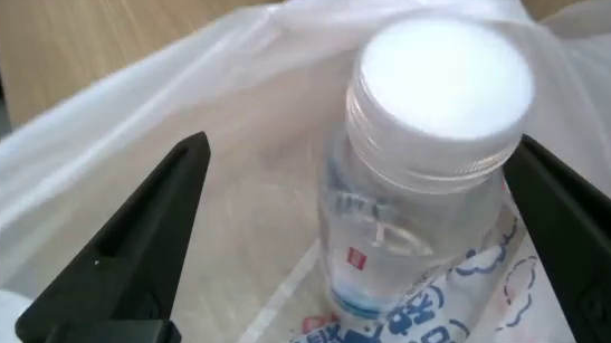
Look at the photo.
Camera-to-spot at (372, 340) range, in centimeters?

22.1 centimetres

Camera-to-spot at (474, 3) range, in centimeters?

13.8 centimetres

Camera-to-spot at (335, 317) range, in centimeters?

23.0 centimetres

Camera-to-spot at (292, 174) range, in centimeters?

28.6 centimetres

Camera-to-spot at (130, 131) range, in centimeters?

16.4 centimetres

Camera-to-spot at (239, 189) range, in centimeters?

28.4 centimetres

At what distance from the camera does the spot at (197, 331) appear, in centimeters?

23.8 centimetres

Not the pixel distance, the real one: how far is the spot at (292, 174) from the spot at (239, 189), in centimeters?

4.2 centimetres

